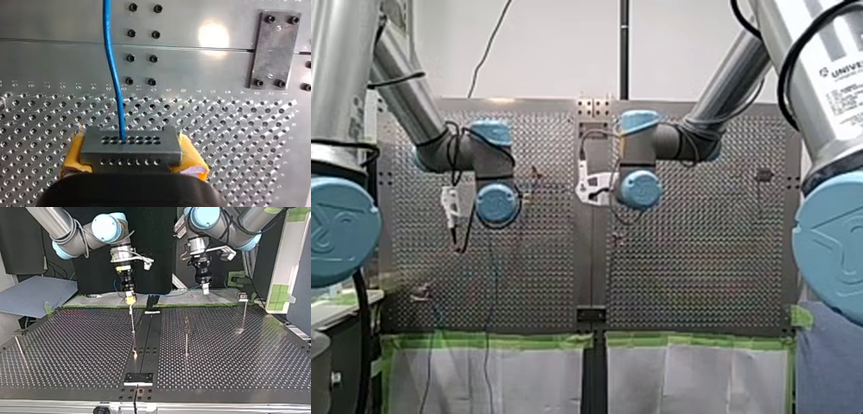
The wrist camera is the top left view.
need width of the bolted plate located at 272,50 5.1 centimetres
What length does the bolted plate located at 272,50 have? 9.9 centimetres
